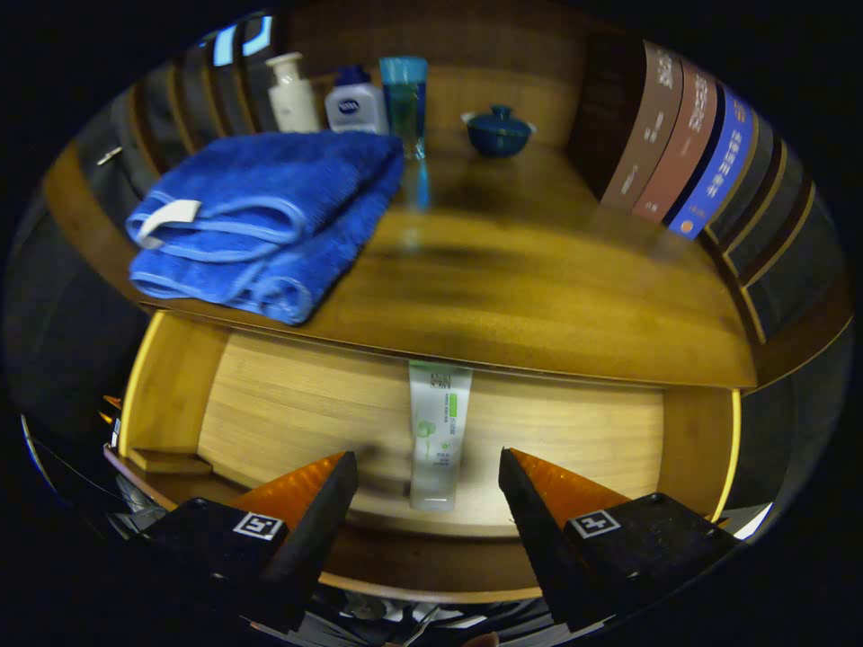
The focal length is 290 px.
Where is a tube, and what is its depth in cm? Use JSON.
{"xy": [437, 432], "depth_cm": 19.7}
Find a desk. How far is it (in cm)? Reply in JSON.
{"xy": [532, 305], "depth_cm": 15.8}
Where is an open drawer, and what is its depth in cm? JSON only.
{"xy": [280, 405], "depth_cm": 21.8}
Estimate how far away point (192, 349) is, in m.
0.21
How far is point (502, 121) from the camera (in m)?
0.20
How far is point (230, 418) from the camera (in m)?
0.21
